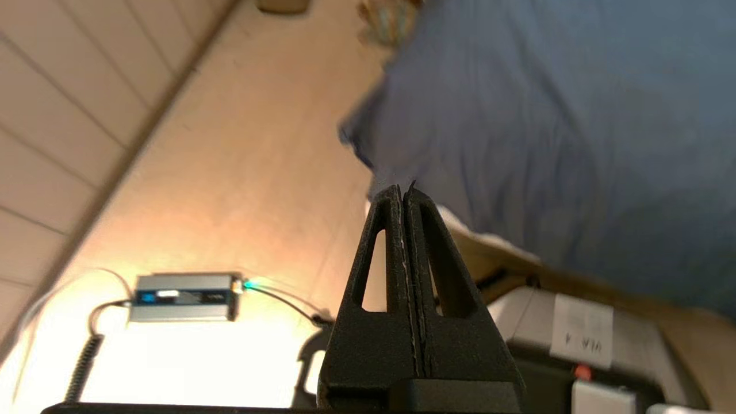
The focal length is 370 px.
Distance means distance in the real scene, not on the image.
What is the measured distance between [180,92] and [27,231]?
1.870 ft

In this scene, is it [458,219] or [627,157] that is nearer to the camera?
[627,157]

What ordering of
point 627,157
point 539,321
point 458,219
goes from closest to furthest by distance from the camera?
1. point 627,157
2. point 458,219
3. point 539,321

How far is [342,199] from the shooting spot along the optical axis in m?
1.09

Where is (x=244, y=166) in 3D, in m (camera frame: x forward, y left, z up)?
(1.122, 0.372, 0.141)

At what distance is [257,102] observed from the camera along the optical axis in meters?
1.19

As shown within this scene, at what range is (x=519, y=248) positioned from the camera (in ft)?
1.88

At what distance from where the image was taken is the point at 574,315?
2.310 feet

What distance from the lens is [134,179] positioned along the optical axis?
1.09m

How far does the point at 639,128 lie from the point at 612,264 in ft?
0.64

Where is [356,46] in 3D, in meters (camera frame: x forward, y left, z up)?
(1.245, 0.040, 0.558)

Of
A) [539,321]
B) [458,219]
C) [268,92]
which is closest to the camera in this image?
[458,219]

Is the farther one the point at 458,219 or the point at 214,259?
the point at 214,259

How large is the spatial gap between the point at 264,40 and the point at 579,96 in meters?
1.11

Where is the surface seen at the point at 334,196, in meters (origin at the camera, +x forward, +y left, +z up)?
(1.090, 0.099, 0.050)

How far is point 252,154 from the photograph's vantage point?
113.4cm

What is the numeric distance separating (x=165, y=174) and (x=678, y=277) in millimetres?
1203

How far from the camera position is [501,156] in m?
0.47

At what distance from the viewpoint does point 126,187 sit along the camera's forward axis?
3.575 ft

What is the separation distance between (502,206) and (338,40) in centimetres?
97.0

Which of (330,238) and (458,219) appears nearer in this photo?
(458,219)

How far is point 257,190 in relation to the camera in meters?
1.10

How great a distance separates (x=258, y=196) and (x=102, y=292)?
1.538 feet
